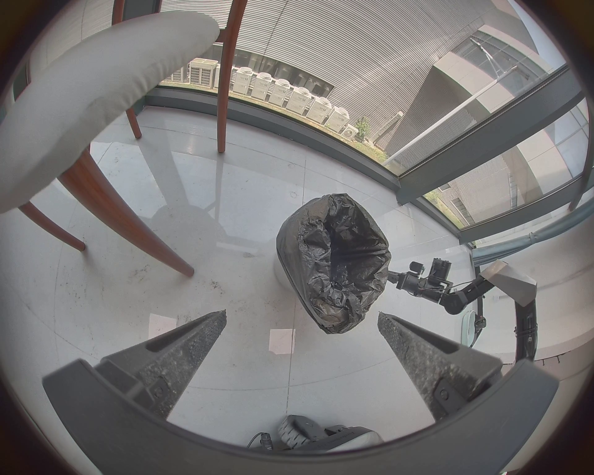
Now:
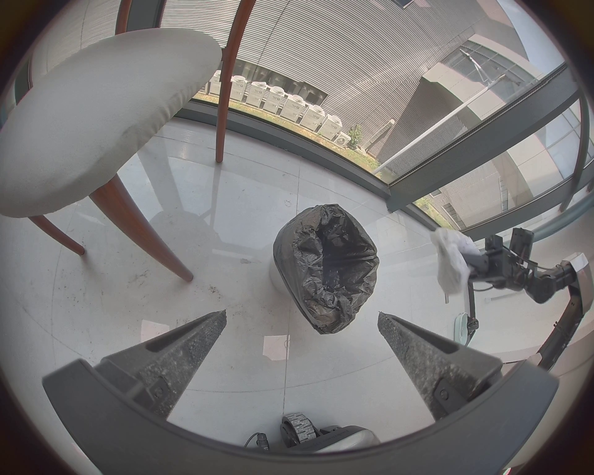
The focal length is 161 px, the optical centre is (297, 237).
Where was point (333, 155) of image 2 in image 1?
[341, 145]
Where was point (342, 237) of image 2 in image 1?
[352, 229]
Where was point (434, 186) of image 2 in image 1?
[443, 180]
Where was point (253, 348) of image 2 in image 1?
[256, 345]
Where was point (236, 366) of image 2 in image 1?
[239, 363]
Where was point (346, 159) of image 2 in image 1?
[354, 149]
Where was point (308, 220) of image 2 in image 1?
[315, 210]
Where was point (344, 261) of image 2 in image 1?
[353, 256]
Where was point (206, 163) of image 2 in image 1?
[210, 155]
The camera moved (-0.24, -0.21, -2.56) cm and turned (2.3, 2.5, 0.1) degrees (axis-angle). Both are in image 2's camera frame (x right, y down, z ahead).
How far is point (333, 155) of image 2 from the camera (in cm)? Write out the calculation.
In image 1: (341, 145)
Lens distortion: too large to triangulate
Depth by eye: about 76.1 cm
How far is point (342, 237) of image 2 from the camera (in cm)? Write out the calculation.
In image 1: (352, 229)
Lens distortion: small
Corrected for the turn = (352, 229) rotated by (-2.3, -2.5, -0.1) degrees = (344, 235)
Parallax in x = 344 - 342 = 2 px, too small to triangulate
Depth by eye: about 40.2 cm
